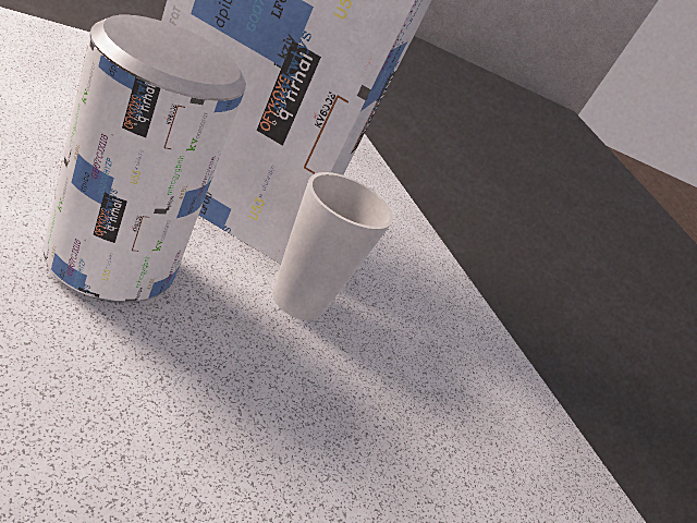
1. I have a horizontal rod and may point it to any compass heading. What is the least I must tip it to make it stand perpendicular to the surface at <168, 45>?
90 deg
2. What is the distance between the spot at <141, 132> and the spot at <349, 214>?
14.1 centimeters
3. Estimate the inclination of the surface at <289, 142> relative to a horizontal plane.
90 deg
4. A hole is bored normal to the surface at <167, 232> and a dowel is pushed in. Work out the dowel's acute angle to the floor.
0 deg
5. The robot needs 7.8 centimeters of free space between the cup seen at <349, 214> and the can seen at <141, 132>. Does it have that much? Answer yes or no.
No
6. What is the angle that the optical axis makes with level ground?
31 deg
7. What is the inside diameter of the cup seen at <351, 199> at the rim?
4.6 centimeters
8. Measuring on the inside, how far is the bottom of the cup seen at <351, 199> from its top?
7.3 centimeters
